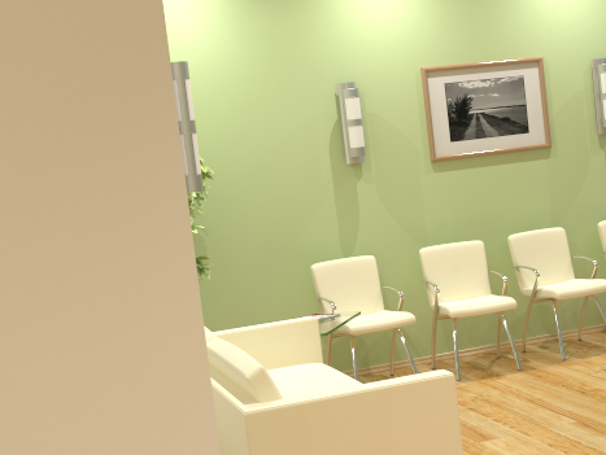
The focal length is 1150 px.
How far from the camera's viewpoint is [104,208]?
3.78 meters

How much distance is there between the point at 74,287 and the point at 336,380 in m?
2.32

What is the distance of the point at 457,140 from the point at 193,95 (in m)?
1.98

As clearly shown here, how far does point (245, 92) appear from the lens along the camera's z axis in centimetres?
807

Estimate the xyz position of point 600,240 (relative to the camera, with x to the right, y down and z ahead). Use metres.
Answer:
(2.33, 0.10, 8.87)

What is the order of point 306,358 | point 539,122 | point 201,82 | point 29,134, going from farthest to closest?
point 539,122 > point 201,82 > point 306,358 > point 29,134

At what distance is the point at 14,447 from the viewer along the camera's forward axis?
147 inches

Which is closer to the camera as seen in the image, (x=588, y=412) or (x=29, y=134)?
(x=29, y=134)

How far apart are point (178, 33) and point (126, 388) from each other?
4.52 metres

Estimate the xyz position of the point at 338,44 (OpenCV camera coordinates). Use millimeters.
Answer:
(253, -1307, 8237)

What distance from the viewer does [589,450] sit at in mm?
5802

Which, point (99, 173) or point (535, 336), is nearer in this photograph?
point (99, 173)

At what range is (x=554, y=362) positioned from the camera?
7.99m

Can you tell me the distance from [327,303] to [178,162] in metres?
4.29

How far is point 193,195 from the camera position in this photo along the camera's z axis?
725 centimetres

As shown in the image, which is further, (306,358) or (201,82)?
(201,82)

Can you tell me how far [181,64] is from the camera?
424cm

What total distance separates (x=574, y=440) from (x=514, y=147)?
124 inches

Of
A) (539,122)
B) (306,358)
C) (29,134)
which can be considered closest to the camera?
(29,134)

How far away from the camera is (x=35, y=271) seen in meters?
3.73

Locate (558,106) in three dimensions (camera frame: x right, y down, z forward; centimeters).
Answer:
(196, -93, 873)

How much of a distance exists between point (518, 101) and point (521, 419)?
2.93 m

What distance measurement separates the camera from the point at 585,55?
877cm
